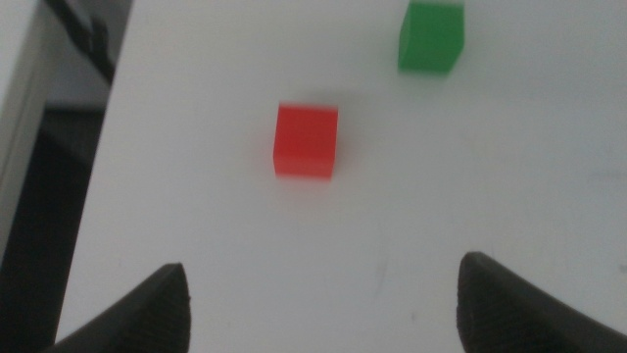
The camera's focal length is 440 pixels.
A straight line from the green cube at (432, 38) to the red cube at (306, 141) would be 14.6 cm long.
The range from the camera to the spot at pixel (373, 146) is 40.5 cm.
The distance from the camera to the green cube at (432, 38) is 38.4 cm.
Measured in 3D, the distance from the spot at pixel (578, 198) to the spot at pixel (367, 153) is 18.8 cm.
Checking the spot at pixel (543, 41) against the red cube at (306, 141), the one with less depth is the red cube at (306, 141).
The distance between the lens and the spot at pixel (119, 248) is 37.5 cm.
